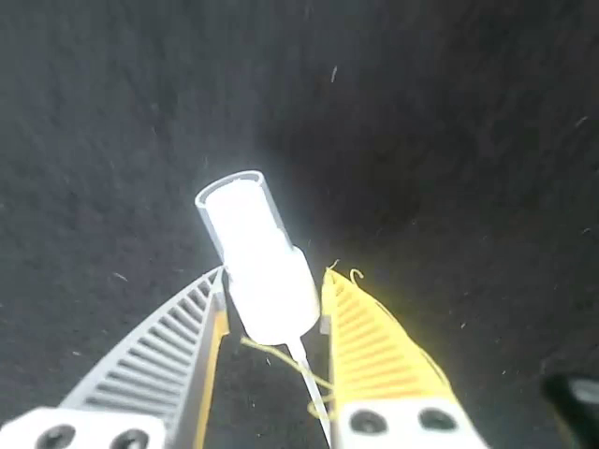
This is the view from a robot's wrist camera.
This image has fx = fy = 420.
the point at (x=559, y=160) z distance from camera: 129 millimeters.
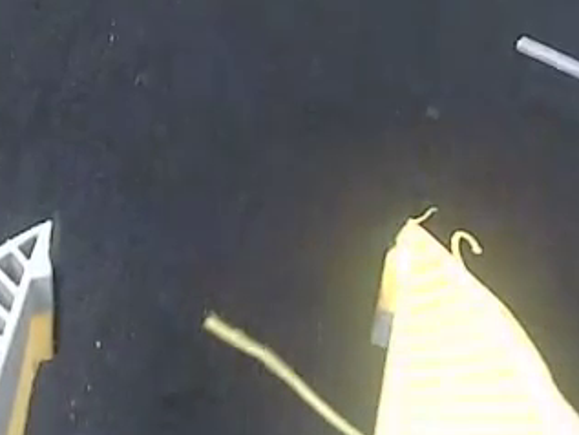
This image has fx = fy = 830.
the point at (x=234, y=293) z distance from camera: 208 millimeters.
